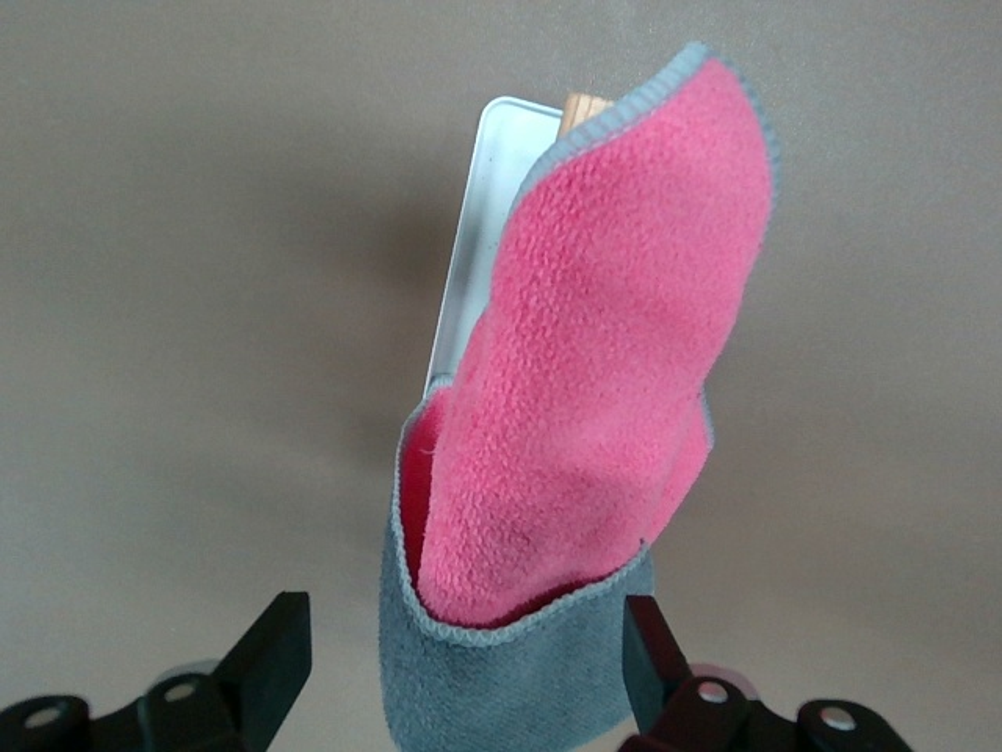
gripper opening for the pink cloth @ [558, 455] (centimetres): 6
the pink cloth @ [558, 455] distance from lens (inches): 6
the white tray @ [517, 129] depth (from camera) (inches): 9
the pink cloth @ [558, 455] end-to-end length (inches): 6
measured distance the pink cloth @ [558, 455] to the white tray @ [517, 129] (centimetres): 15
